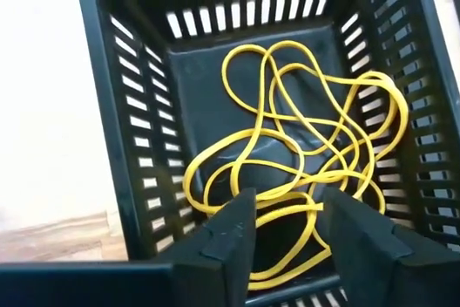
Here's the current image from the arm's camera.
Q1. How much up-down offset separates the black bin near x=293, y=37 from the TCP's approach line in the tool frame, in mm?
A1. Up by 61 mm.

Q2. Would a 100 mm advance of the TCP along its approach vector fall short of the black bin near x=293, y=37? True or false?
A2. False.

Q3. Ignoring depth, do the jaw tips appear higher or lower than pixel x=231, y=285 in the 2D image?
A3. Higher.

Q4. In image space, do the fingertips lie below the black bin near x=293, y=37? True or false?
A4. True.

